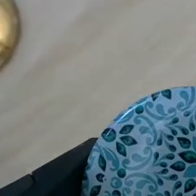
Prompt: Estimate how far from the lens the round blue patterned tin at (195, 172) is. Use meters.
Response: ~0.075 m

Prompt: Depth estimate for the spot at pixel (74, 33), please. Use meters.
Response: ~0.186 m

Prompt: Camera-to-spot at pixel (32, 2) range in meters?
Response: ~0.195 m

Prompt: How far from the camera would you say the spot at pixel (67, 71) is in meters?
Response: ~0.186 m

Prompt: what depth is the spot at pixel (8, 187) at
Use meters.
Response: ~0.074 m

Prompt: What distance separates the spot at pixel (74, 95) from the round blue patterned tin at (195, 172) in meters?
Response: ~0.118 m

Prompt: Going by depth from the camera, is the spot at pixel (99, 177) the nearer one relative to the spot at pixel (74, 95)? True or false?
Response: true

Prompt: Does the spot at pixel (123, 35) sit beyond the 0.1 m mark from the camera? True or false?
Response: true

